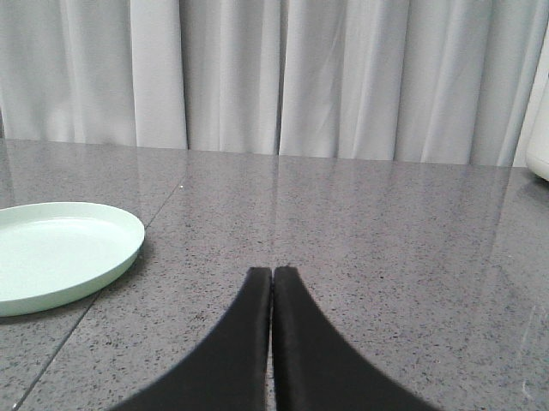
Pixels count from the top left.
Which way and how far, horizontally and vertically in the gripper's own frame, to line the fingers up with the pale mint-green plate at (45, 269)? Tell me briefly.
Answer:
You'd move 16.6 cm to the left and 9.5 cm down.
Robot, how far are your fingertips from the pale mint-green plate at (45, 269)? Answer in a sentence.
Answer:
The gap between the jaw tips and the pale mint-green plate at (45, 269) is about 25.8 cm.
